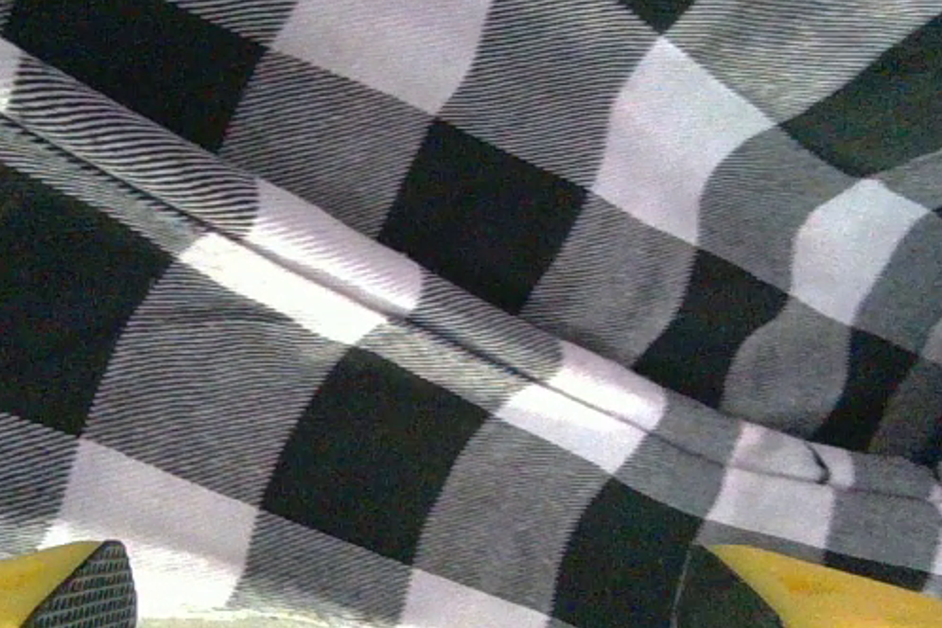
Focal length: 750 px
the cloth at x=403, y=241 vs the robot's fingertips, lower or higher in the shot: higher
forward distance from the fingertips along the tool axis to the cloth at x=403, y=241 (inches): 3.1
